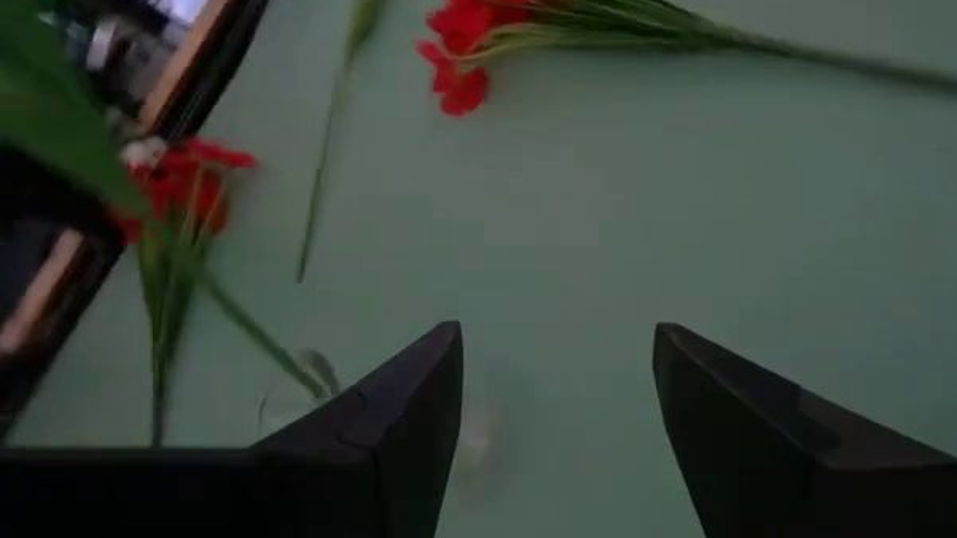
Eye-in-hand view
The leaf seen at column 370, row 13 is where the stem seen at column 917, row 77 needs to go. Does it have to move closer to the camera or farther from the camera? Farther.
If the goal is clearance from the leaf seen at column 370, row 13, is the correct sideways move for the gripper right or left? Right.
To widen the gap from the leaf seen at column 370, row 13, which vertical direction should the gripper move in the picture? Down.
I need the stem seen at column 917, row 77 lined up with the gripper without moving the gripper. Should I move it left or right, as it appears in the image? Left.
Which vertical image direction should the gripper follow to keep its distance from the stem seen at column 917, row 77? Down.
